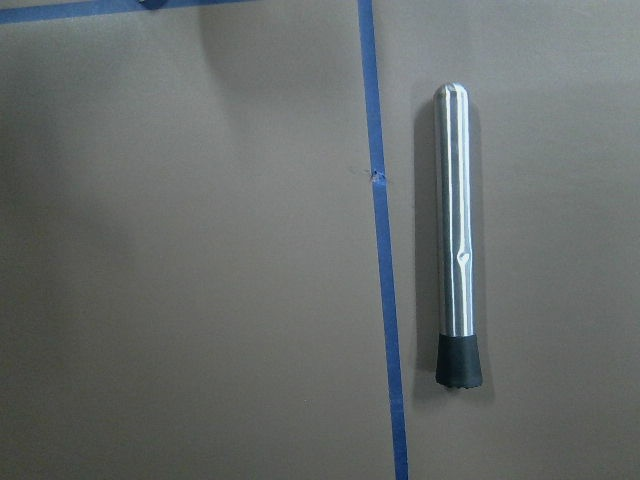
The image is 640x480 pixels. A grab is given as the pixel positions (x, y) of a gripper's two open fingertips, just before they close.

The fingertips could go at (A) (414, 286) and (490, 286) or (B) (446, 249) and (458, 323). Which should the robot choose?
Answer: A

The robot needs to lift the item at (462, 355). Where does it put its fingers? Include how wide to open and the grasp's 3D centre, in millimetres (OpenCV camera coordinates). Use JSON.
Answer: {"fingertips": [[421, 237], [481, 236]], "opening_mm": 42, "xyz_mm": [93, -4, 331]}

